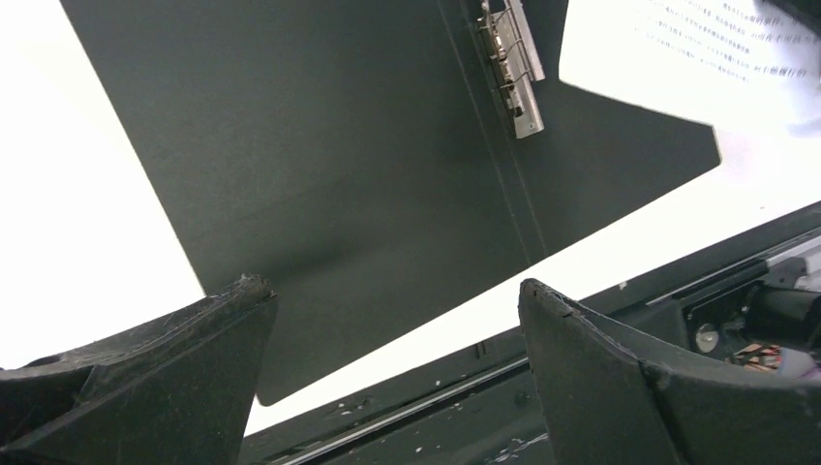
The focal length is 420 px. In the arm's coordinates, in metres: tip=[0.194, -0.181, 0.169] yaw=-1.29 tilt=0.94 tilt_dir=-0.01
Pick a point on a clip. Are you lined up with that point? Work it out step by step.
Clip: at (513, 68)
Going straight down, the gripper lands at: (321, 259)
Gap right in the image ≈ 0.149 m
Gap up in the image ≈ 0.153 m
Image right, in the arm's axes = (cos(yaw), sin(yaw)) = (cos(-1.29), sin(-1.29)) = (0.277, -0.961)
Image up, in the arm's axes = (-sin(yaw), cos(yaw)) = (0.961, 0.277)
Move = gap right × image right + gap up × image up = 0.149 × (0.277, -0.961) + 0.153 × (0.961, 0.277) = (0.188, -0.101) m
New position = tip + move = (0.194, -0.181) + (0.188, -0.101) = (0.382, -0.282) m
Length of the move = √(0.188² + (-0.101)²) = 0.213 m
Lined up (within 0.02 m)? 0.213 ≥ 0.02, so no
